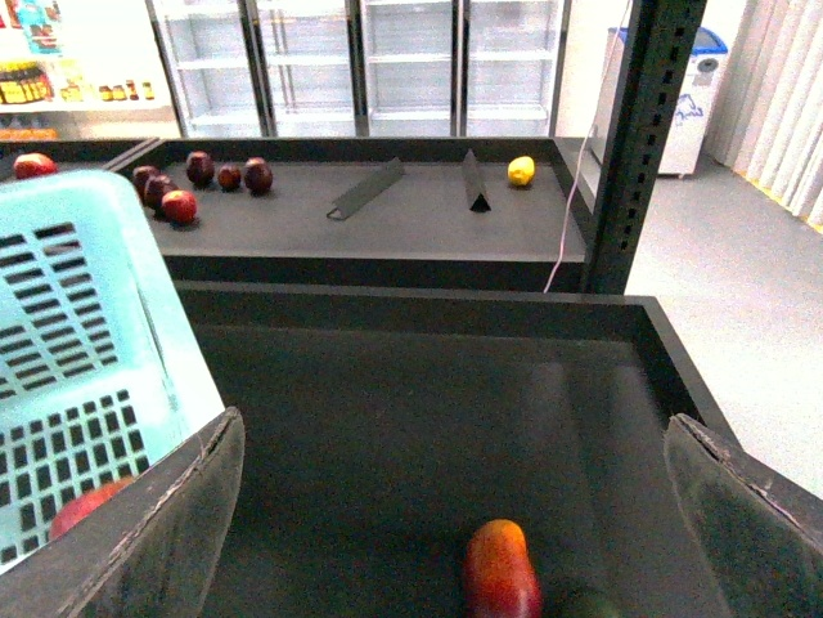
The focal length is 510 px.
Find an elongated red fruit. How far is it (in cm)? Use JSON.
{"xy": [500, 574], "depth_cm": 44.7}
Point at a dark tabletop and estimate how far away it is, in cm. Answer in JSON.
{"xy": [387, 425], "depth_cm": 65.0}
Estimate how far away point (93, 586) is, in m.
0.060
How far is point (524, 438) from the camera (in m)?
0.631
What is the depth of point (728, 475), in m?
0.081
